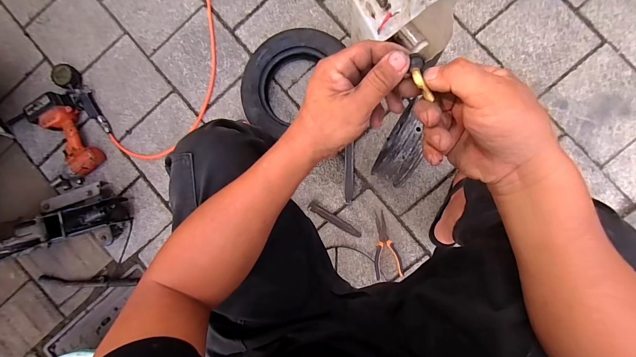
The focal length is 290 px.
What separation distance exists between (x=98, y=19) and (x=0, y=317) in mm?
973

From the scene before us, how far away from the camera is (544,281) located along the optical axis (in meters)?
0.276

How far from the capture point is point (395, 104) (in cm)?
31.6

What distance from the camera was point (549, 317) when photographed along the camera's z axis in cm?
28.0

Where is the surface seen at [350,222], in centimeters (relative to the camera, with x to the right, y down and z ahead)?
(9.4, 12.9, 86.0)

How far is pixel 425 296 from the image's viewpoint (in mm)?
453

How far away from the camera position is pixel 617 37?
2.629ft

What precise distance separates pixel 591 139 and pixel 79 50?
4.952 feet

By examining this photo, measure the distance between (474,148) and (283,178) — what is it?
19.0 cm

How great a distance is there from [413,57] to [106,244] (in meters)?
0.953

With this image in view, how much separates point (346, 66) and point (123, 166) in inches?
34.52

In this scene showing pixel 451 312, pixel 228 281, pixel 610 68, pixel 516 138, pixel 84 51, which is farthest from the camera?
pixel 84 51

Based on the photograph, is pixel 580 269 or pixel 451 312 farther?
pixel 451 312

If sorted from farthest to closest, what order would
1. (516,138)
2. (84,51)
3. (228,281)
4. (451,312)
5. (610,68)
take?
1. (84,51)
2. (610,68)
3. (451,312)
4. (228,281)
5. (516,138)

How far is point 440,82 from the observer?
25.8 cm

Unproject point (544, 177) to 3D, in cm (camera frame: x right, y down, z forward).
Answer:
(19.2, -0.1, 25.1)

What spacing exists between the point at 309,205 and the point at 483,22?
2.347 ft

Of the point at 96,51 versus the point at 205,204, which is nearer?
the point at 205,204

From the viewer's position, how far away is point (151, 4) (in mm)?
894

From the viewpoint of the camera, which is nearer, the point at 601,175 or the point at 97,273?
the point at 601,175

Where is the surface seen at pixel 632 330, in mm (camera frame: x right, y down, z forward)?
(259, 126, 244)

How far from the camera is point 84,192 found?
2.713 feet

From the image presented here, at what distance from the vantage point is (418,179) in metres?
0.845
